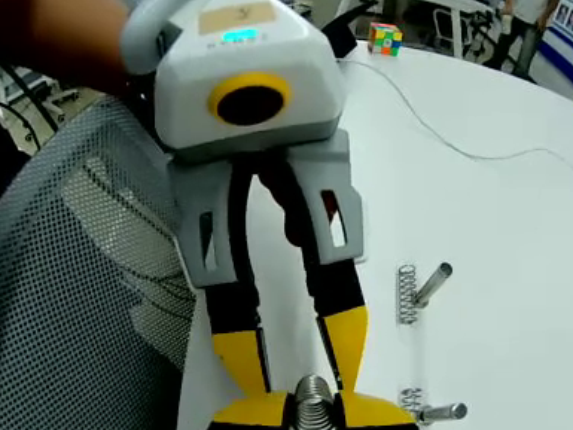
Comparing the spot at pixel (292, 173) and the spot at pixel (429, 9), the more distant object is the spot at pixel (429, 9).
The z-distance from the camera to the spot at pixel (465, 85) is 51 centimetres.
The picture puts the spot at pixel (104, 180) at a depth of 21 centimetres.
